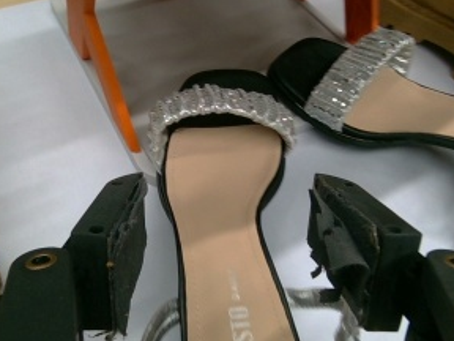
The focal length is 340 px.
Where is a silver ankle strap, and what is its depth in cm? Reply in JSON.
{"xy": [385, 49], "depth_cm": 24.5}
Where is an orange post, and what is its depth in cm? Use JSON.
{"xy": [85, 32], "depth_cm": 21.6}
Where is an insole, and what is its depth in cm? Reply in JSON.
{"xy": [221, 164], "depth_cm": 22.3}
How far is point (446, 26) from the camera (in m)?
0.315
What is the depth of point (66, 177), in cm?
24.2
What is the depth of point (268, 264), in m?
0.173
